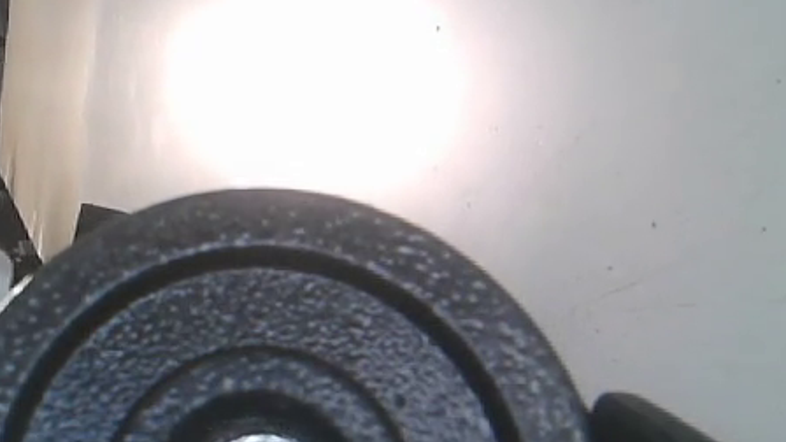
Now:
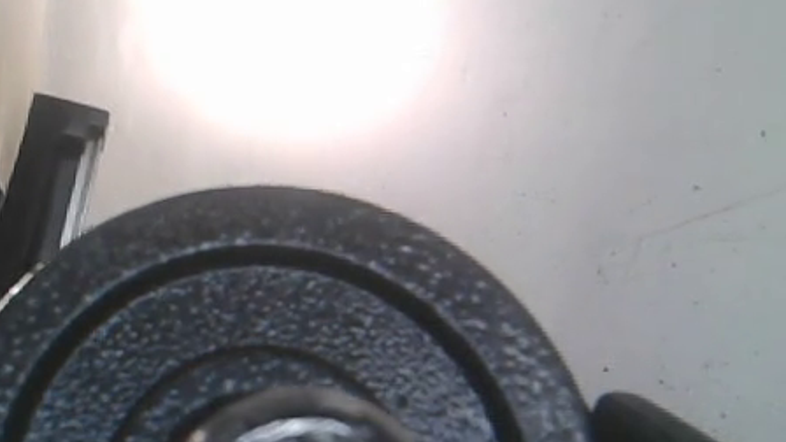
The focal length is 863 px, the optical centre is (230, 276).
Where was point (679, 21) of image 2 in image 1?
[594, 132]
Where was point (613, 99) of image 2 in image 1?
[548, 193]
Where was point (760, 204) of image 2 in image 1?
[656, 280]
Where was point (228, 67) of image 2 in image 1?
[245, 157]
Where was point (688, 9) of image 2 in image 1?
[600, 122]
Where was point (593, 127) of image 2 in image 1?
[534, 216]
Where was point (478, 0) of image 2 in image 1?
[444, 108]
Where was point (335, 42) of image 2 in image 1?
[333, 139]
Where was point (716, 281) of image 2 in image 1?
[628, 343]
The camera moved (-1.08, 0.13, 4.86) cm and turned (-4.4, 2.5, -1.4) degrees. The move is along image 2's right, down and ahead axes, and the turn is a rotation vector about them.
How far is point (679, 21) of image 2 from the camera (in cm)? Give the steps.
In image 1: (594, 132)
Lens distortion: small
Without the rotation = (594, 132) rotated by (4.4, -2.5, 1.4) degrees = (560, 75)
Parallax in x = 560 - 679 = -119 px
Pixels from centre = 560 - 230 = 330 px
Depth = (focal length * move right - pixels from centre * move ahead) / parallax = (863 * (-1.08) - 330 * 4.86) / (-119) = (-932.04 - 1603.8) / (-119) = -2535.84 / (-119) = 21.3 cm
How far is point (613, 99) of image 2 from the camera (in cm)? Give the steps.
In image 1: (548, 193)
Lens distortion: small
Without the rotation = (548, 193) rotated by (4.4, -2.5, 1.4) degrees = (512, 135)
Parallax in x = 512 - 613 = -101 px
Pixels from centre = 512 - 230 = 282 px
Depth = (focal length * move right - pixels from centre * move ahead) / parallax = (863 * (-1.08) - 282 * 4.86) / (-101) = (-932.04 - 1370.52) / (-101) = -2302.56 / (-101) = 22.8 cm
